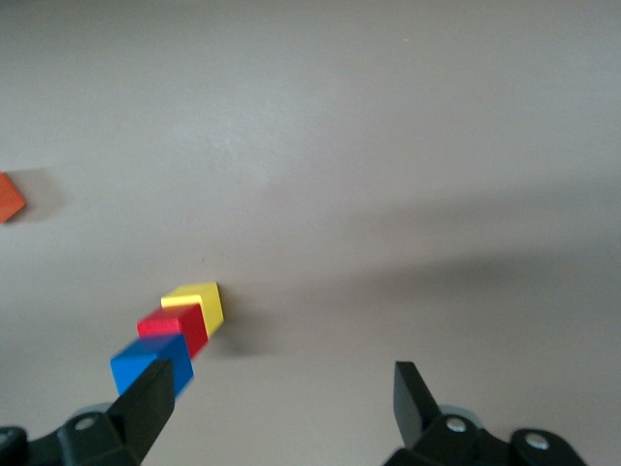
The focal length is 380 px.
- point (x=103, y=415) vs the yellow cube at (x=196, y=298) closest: point (x=103, y=415)
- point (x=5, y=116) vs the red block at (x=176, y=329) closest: the red block at (x=176, y=329)
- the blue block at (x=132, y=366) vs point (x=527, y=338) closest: the blue block at (x=132, y=366)
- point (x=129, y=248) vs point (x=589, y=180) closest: point (x=589, y=180)
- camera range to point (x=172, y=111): 0.423 metres
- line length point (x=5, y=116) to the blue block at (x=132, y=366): 0.359 metres
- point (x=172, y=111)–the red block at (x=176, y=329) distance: 0.241 metres
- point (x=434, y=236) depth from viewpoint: 0.412 metres
